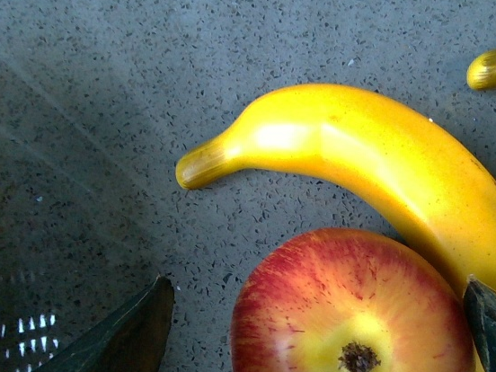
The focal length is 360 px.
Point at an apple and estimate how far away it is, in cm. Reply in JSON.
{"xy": [349, 334], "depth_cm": 8.6}
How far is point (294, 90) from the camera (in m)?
0.148
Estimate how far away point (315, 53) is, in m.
0.189
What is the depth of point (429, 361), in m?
0.084
